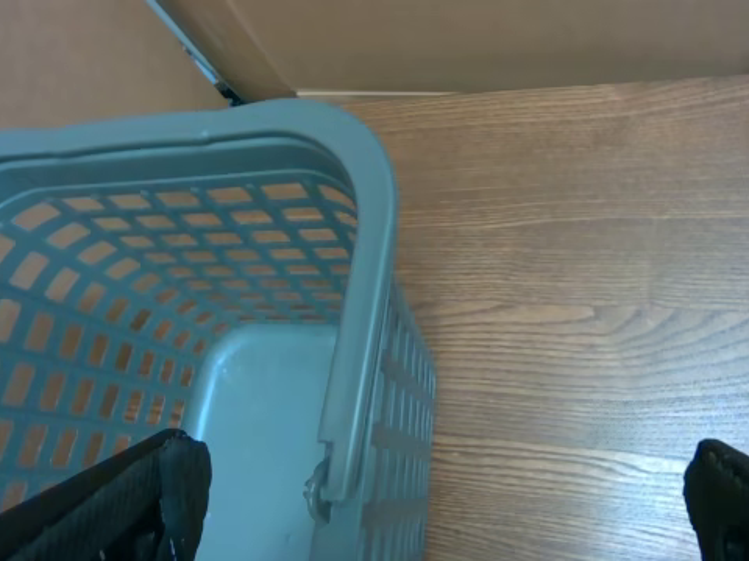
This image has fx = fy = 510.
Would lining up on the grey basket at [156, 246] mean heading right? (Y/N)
N
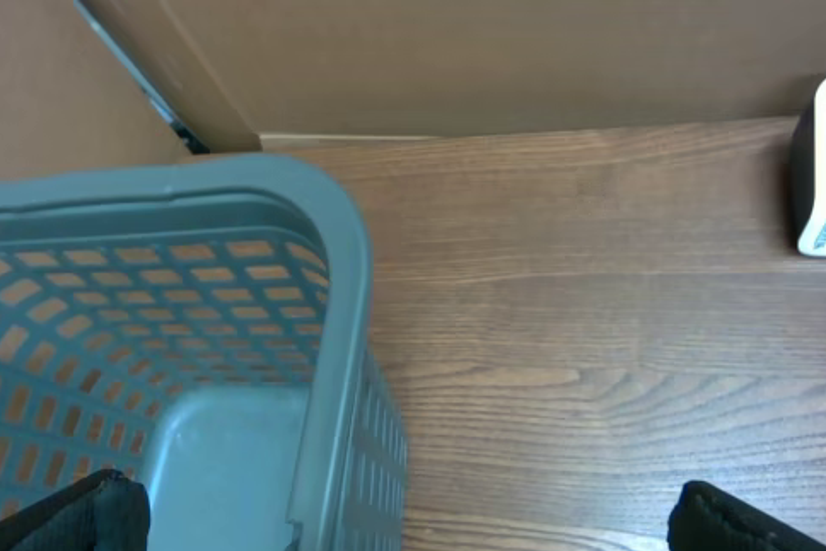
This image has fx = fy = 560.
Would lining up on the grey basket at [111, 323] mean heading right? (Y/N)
N
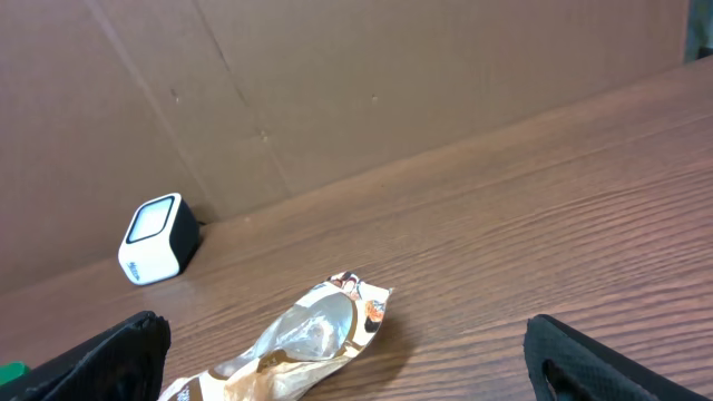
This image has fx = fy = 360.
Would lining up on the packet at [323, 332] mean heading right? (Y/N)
N
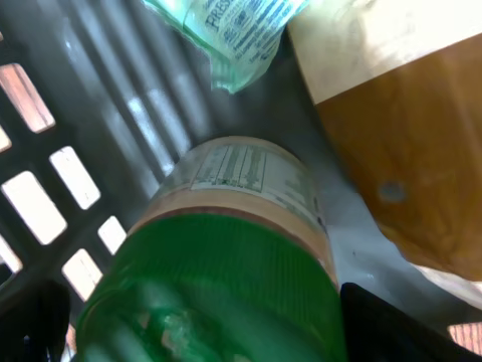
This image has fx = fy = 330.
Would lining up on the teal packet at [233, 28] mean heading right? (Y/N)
Y
